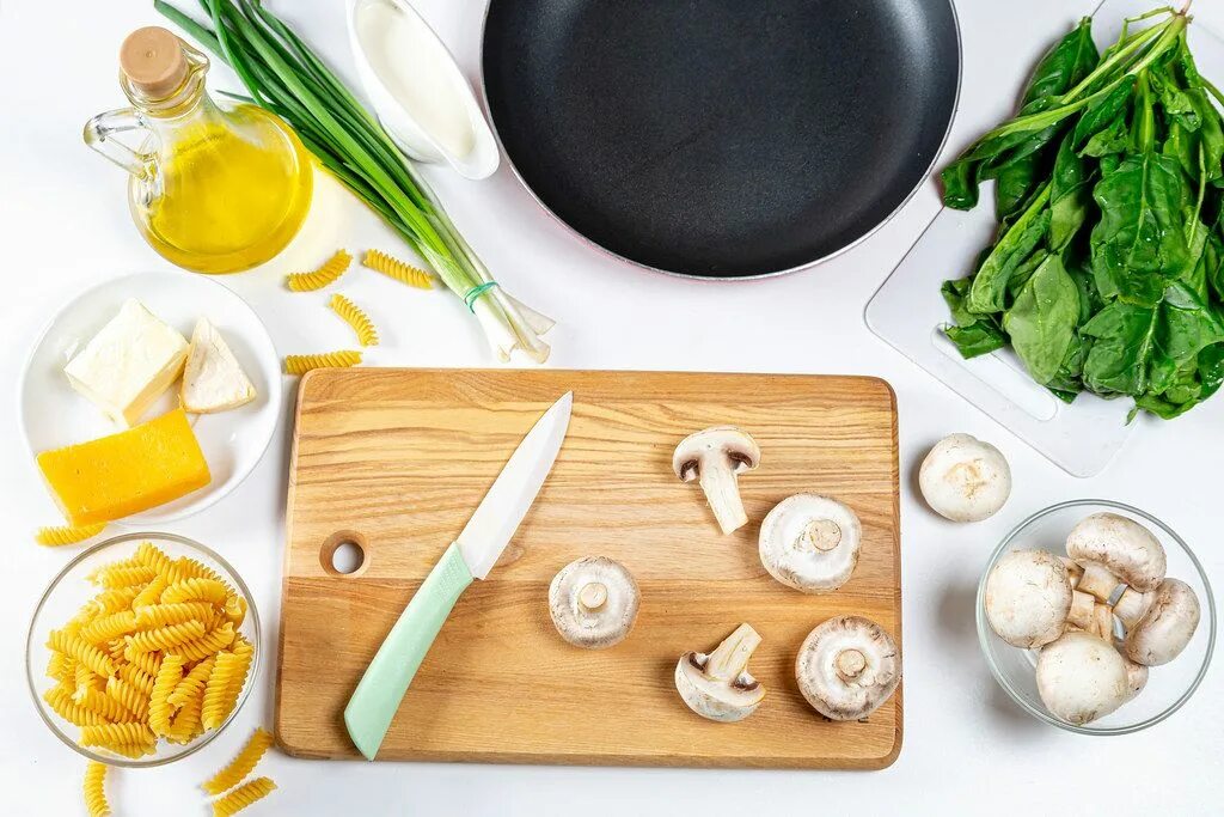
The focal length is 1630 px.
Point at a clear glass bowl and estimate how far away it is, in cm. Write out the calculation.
Pixel: (1161, 678)
Edges: (1004, 540), (1187, 699)
Apparent span = sqrt((1187 - 1004)^2 + (699 - 540)^2) = 242 px
Real span: about 13.8 cm
Distance from the camera = focal length * real span / apparent span = 1630 * 13.8 / 242 = 93.0 cm
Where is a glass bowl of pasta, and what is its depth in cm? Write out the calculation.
Pixel: (144, 648)
Edges: (55, 733), (230, 565)
Apparent span = sqrt((230 - 55)^2 + (733 - 565)^2) = 243 px
Real span: about 12.9 cm
Distance from the camera = focal length * real span / apparent span = 1630 * 12.9 / 243 = 86.5 cm
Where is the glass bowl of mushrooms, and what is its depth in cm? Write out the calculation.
Pixel: (1097, 617)
Edges: (997, 549), (1197, 686)
Apparent span = sqrt((1197 - 997)^2 + (686 - 549)^2) = 242 px
Real span: about 13.5 cm
Distance from the camera = focal length * real span / apparent span = 1630 * 13.5 / 242 = 90.9 cm
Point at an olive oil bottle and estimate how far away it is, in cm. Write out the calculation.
Pixel: (202, 162)
Edges: (121, 49), (270, 257)
Apparent span = sqrt((270 - 121)^2 + (257 - 49)^2) = 256 px
Real span: about 14.3 cm
Distance from the camera = focal length * real span / apparent span = 1630 * 14.3 / 256 = 91.1 cm
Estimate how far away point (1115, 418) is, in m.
0.975
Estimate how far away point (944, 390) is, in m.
0.978
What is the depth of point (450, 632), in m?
0.916
